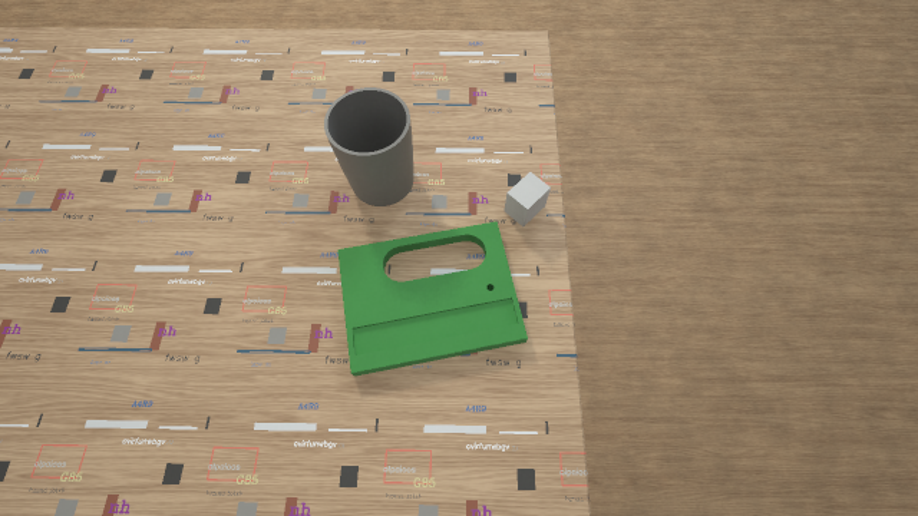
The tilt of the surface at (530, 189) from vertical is 90 deg.
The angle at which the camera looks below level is 65 deg.
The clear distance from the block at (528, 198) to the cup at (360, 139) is 10.2 cm.
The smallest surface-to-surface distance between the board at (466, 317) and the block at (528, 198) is 2.1 cm.
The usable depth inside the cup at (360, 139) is 9.6 cm.
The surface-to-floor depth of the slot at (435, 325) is 0.4 cm.
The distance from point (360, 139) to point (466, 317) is 22.3 cm.
